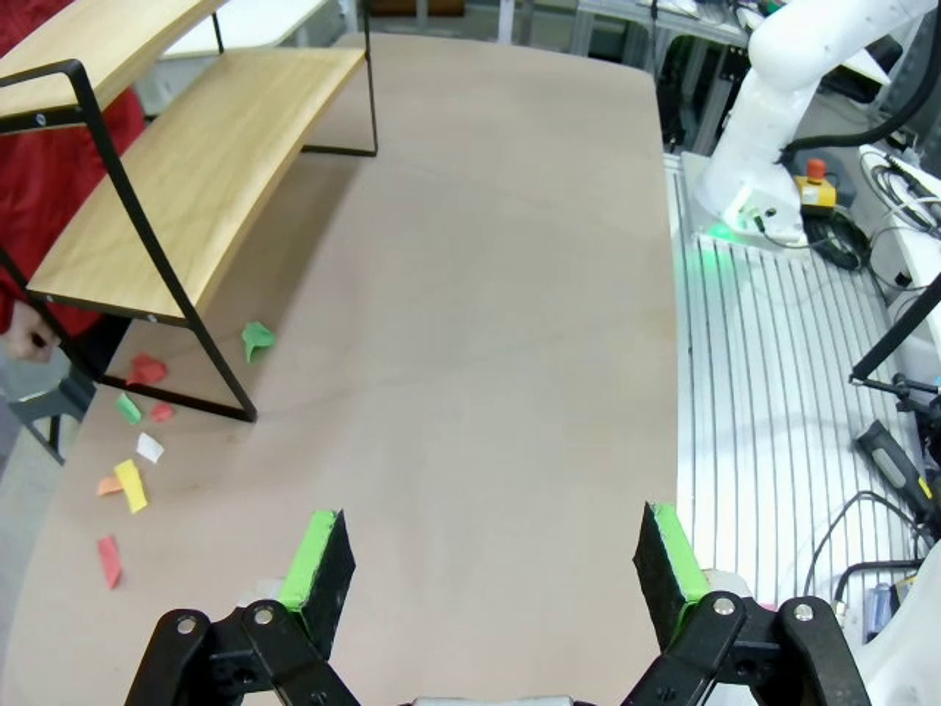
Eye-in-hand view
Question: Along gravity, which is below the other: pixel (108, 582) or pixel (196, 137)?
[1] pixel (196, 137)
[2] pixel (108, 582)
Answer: 2

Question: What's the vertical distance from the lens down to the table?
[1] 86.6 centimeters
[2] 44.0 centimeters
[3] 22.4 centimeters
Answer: 2

